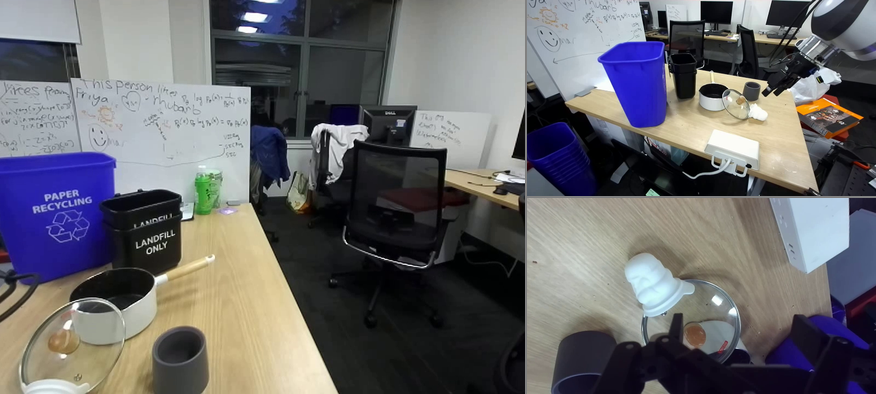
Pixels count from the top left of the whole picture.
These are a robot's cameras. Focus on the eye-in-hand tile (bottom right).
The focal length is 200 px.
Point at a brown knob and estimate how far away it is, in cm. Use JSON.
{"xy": [695, 335], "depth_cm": 30.4}
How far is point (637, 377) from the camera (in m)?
0.11
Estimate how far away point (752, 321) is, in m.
0.48
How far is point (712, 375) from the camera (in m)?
0.08
